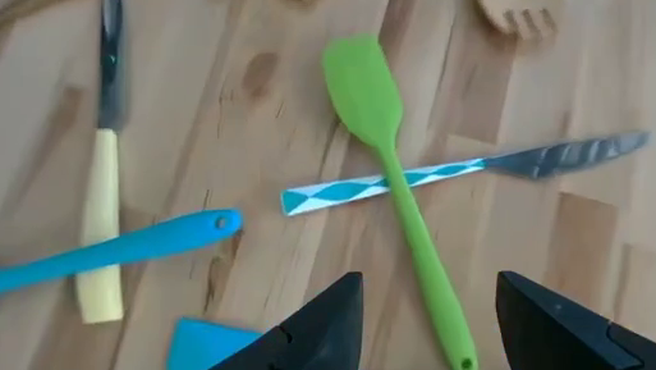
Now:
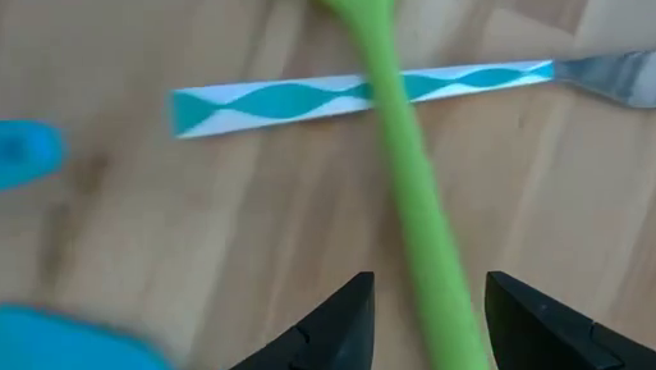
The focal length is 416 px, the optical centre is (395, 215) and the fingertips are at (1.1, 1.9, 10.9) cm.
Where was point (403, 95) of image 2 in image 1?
[405, 183]
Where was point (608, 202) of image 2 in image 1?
[527, 234]
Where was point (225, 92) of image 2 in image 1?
[311, 189]
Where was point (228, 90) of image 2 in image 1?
[312, 187]
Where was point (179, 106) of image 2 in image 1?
[287, 198]
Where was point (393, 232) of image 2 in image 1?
[406, 261]
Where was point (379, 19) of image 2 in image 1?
[390, 145]
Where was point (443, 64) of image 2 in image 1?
[425, 165]
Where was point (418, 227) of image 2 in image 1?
[420, 255]
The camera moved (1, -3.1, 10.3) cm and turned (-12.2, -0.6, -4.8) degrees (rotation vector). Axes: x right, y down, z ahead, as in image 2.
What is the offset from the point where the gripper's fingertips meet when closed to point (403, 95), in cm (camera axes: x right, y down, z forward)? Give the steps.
Match in image 1: (405, 183)
Lens distortion: small, but the point shifts too little to triangulate reliably
Depth ≈ 13.0 cm
Right of the camera = (x - centre x) · depth / focal length = (403 - 395) · 13.0 / 416 = 0.2 cm
Down from the camera = (y - centre y) · depth / focal length = (95 - 215) · 13.0 / 416 = -3.8 cm
From the fingertips = (right, down, depth) - fingertips = (0.2, -3.8, 13.0) - (1.1, 1.9, 10.9) = (-0.9, -5.7, 2.1) cm
Between the fingers? no
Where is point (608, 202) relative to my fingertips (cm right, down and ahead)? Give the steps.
Match in image 1: (527, 234)
Lens distortion: small
Corrected for the turn = (527, 234) rotated by (12.2, 0.6, 4.8) degrees = (535, 156)
Disparity in x = 535 - 608 = -73 px
Pixels from centre = 535 - 395 = 140 px
Depth = (focal length · move right - pixels from centre · move ahead) / disparity = (416 · 1 - 140 · 10.3) / (-73) = (416 - 1442) / (-73) = -1026 / (-73) = 14.1 cm
Right of the camera = (x - centre x) · depth / focal length = (608 - 395) · 14.1 / 416 = 7.2 cm
Down from the camera = (y - centre y) · depth / focal length = (202 - 215) · 14.1 / 416 = -0.4 cm
From the fingertips = (right, down, depth) - fingertips = (7.2, -0.4, 14.1) - (1.1, 1.9, 10.9) = (6.1, -2.3, 3.2) cm
Between the fingers? no
